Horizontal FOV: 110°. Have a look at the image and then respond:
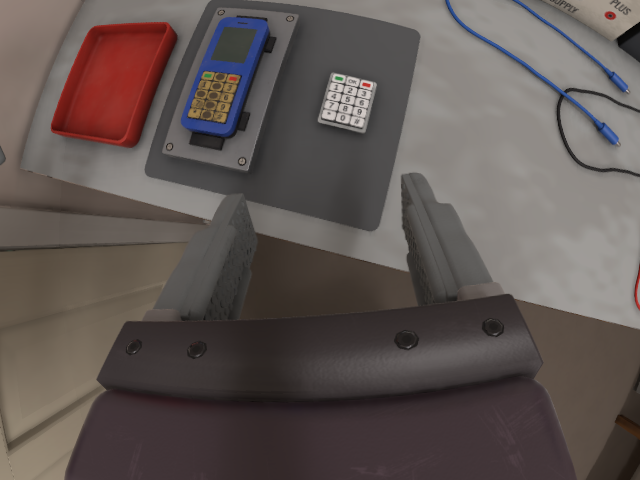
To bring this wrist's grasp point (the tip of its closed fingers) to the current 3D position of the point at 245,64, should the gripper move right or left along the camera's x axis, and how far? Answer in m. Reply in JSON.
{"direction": "left", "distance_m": 0.063}

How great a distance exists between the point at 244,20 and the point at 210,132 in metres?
0.108

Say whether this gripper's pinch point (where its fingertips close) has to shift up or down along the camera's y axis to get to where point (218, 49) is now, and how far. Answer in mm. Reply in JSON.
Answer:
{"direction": "up", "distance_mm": 148}

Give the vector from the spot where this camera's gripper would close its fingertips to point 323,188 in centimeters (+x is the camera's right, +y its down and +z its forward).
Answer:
(0.1, -2.8, 11.6)

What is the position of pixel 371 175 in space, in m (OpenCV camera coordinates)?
(0.042, -0.053, 0.267)

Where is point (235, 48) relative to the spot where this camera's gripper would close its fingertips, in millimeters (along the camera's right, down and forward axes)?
(-73, -147, 88)

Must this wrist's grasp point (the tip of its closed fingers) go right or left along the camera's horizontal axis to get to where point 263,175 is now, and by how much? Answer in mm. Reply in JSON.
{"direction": "left", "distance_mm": 49}

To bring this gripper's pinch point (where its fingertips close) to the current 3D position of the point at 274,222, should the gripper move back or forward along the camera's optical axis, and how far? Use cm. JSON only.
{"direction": "forward", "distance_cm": 12.0}

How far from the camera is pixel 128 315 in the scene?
66.9 centimetres

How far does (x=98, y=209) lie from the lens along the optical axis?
19.25 inches

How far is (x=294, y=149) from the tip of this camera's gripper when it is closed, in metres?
0.134

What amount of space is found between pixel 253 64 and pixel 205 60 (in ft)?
0.144

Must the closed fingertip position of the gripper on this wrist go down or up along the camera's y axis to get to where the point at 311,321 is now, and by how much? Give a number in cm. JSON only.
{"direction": "down", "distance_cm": 3.1}

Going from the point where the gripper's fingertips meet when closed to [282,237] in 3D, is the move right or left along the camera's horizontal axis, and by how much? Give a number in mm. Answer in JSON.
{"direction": "left", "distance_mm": 33}

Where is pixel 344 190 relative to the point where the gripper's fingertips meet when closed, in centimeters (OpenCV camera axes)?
(1.8, -2.6, 11.5)

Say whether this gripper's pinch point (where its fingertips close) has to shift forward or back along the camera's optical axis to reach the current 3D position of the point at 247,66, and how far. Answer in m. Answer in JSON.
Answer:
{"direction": "forward", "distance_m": 0.088}

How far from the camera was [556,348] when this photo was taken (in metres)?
1.035

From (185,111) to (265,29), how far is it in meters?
0.097

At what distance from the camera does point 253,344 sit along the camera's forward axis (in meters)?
0.064

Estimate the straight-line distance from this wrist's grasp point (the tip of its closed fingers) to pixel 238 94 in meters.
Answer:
0.150
